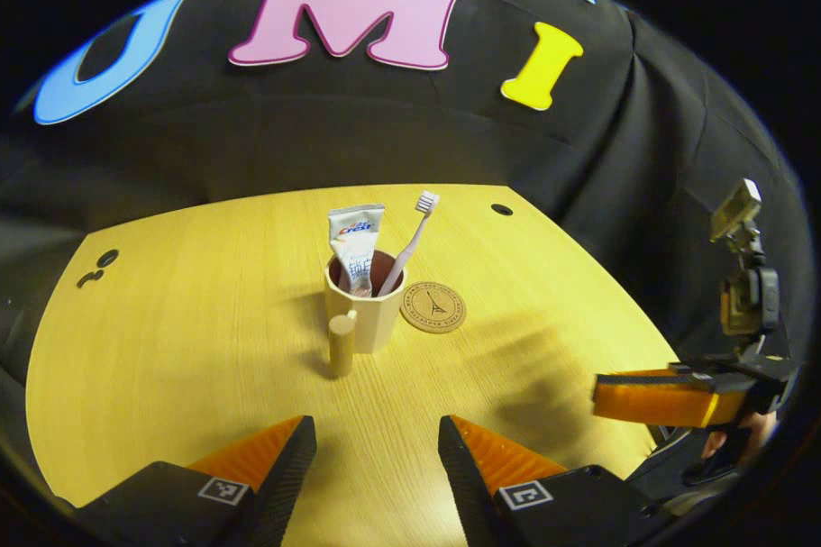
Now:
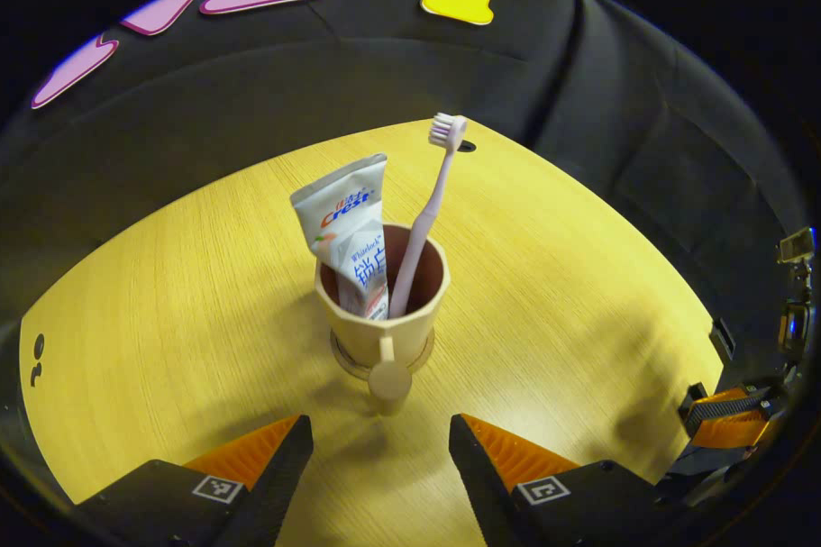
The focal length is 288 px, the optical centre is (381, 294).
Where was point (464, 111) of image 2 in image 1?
[509, 184]
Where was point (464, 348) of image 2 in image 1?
[483, 327]
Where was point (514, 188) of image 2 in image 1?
[535, 246]
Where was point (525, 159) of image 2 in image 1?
[552, 231]
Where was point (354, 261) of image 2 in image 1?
moved
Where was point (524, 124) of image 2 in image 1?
[555, 201]
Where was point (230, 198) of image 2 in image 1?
[336, 206]
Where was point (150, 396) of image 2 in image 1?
[240, 311]
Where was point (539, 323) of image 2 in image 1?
[535, 326]
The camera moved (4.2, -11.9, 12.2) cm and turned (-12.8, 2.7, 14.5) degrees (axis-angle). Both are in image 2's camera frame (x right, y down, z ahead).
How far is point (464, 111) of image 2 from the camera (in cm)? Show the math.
Match in image 1: (509, 184)
Lens distortion: too large to triangulate
Depth by eye ≈ 47.6 cm
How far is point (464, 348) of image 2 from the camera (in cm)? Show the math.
Match in image 1: (483, 327)
Lens distortion: too large to triangulate
Depth by eye ≈ 24.4 cm
